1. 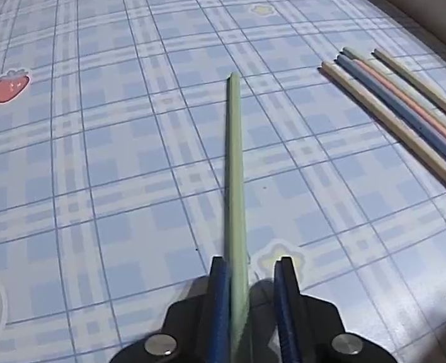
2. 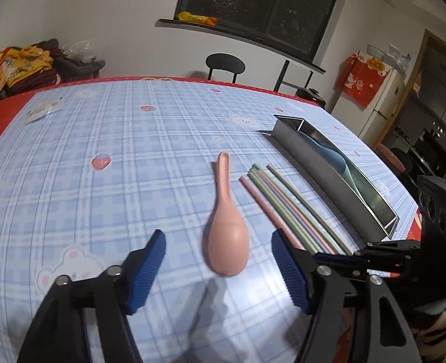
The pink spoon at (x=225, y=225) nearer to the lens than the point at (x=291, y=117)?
Yep
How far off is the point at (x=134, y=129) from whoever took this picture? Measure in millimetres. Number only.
254
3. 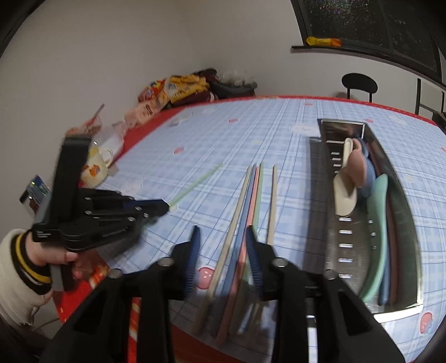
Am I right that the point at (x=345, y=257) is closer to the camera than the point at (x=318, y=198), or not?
Yep
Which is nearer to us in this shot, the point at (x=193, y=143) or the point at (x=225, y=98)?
point at (x=193, y=143)
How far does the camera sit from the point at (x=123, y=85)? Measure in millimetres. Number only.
687
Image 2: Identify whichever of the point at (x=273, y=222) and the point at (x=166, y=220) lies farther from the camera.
point at (x=273, y=222)
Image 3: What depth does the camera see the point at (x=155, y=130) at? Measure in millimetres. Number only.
568
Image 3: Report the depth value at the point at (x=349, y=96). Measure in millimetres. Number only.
738
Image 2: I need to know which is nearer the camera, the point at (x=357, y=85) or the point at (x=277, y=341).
point at (x=277, y=341)
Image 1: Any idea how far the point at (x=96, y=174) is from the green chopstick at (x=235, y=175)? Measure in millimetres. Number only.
59
